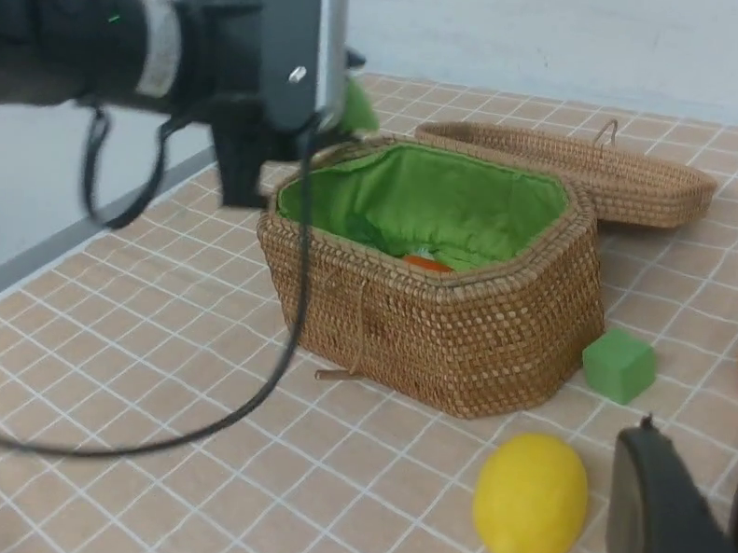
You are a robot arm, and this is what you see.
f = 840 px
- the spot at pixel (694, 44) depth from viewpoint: 886 mm
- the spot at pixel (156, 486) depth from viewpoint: 649 mm
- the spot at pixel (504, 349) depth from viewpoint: 576 mm
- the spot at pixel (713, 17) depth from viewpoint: 856 mm
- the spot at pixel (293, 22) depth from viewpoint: 393 mm
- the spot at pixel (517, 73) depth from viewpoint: 1063 mm
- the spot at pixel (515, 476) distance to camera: 498 mm
